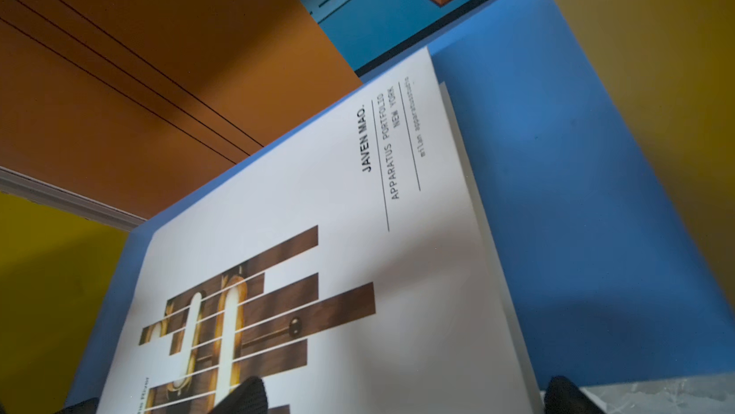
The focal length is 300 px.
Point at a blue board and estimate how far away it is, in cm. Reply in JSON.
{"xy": [625, 313], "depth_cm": 9.9}
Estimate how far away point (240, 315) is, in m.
0.159
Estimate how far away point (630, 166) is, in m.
0.114
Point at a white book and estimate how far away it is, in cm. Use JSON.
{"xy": [323, 280], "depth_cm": 13.8}
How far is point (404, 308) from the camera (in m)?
0.112
